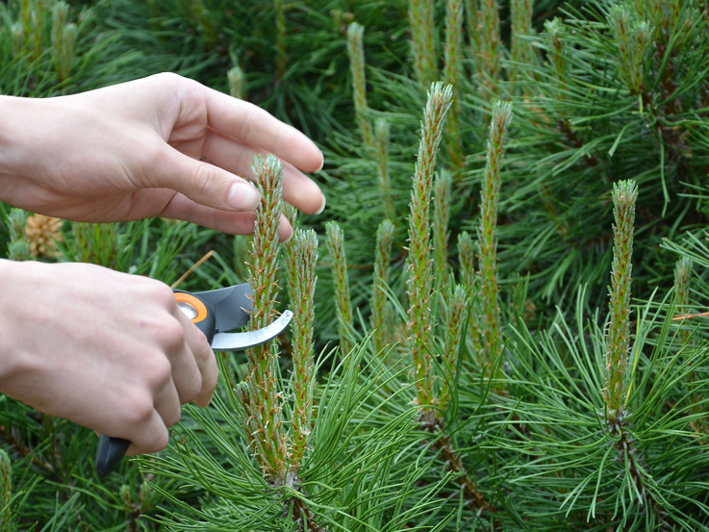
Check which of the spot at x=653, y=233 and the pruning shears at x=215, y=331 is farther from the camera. When the spot at x=653, y=233 and the pruning shears at x=215, y=331 are compared by camera distance, the farther is the spot at x=653, y=233.
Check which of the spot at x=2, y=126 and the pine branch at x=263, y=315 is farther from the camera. When the spot at x=2, y=126 and the pine branch at x=263, y=315 are compared by camera distance, the farther is the spot at x=2, y=126.
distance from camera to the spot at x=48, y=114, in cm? The spot at x=48, y=114 lies at roughly 74.0cm from the camera.
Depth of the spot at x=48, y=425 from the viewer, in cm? The z-distance from the camera to the spot at x=48, y=425 is 86.9cm.
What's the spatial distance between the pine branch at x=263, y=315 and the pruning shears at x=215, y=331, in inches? Between the pine branch at x=263, y=315 and the pruning shears at x=215, y=331, the distance is 3.6in.
